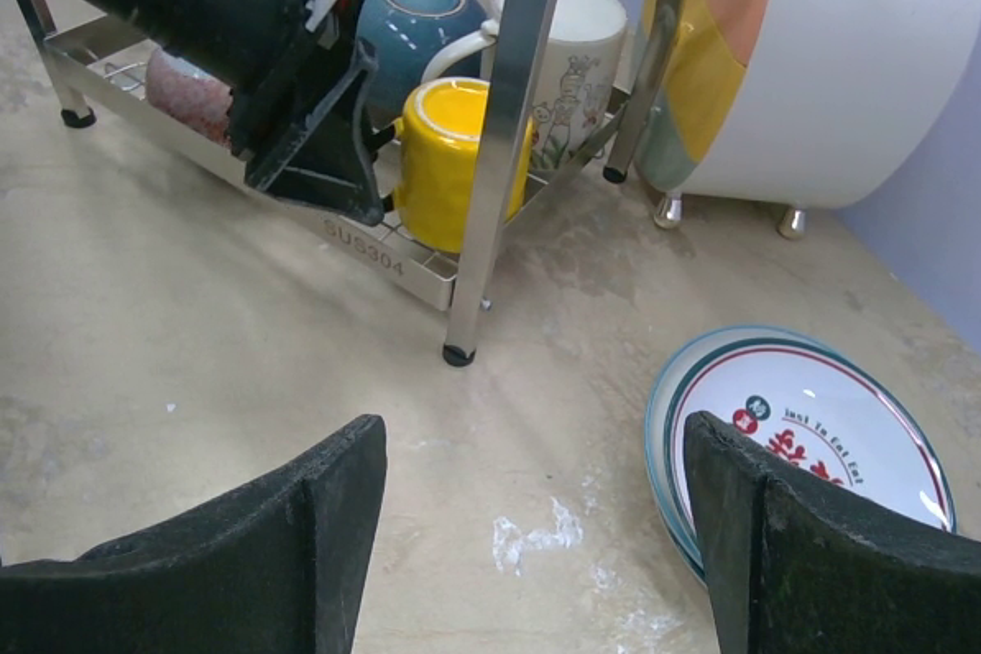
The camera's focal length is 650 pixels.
Please report the left/right offset of the yellow cup from the gripper.
1) right by 57 mm 2) left by 57 mm
2)
Approach-axis distance from fingertips to the yellow cup, please.
1) 81 mm 2) 149 mm 3) 273 mm
3)
